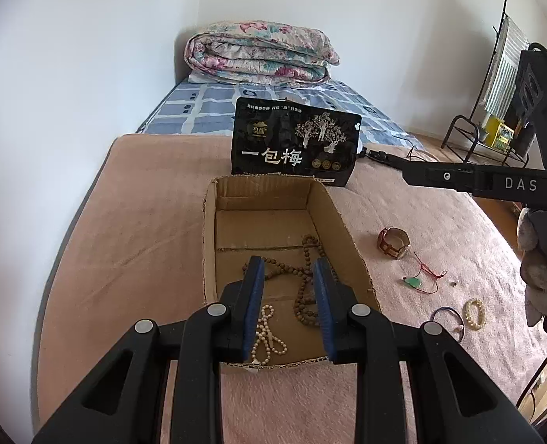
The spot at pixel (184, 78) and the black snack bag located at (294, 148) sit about 990 mm from each other.
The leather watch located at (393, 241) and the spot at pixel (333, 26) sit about 1551 mm from each other.
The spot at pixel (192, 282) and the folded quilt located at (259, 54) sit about 1048 mm from each other.
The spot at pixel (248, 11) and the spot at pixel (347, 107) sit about 933 mm from each other.
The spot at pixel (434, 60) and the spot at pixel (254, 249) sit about 2143 mm from each other.
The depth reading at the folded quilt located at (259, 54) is 917 mm.
